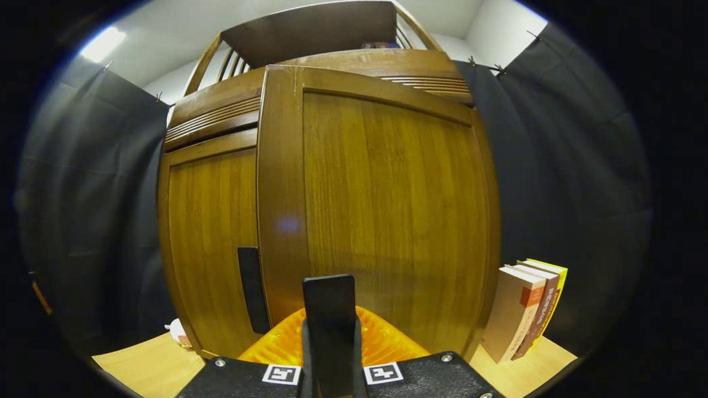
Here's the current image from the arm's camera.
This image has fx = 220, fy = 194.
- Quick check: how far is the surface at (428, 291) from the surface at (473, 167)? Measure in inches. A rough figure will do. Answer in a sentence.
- The surface at (473, 167) lies at a distance from the surface at (428, 291) of about 6 inches.
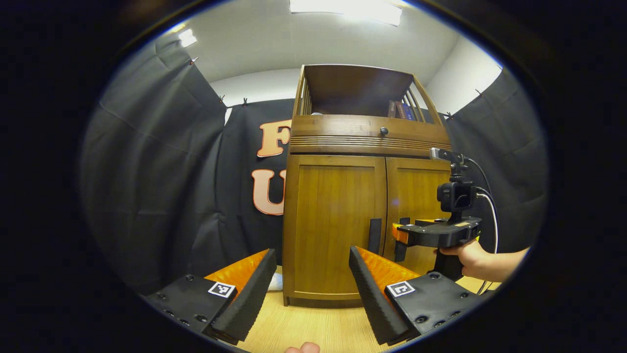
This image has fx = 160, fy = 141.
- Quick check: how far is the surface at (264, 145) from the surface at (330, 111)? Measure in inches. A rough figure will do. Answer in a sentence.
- The surface at (330, 111) lies at a distance from the surface at (264, 145) of about 21 inches.
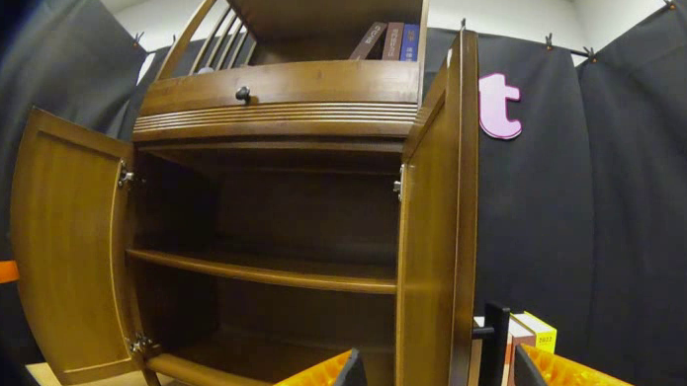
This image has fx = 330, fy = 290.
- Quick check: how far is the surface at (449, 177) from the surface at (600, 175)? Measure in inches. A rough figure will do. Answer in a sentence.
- The surface at (600, 175) lies at a distance from the surface at (449, 177) of about 42 inches.
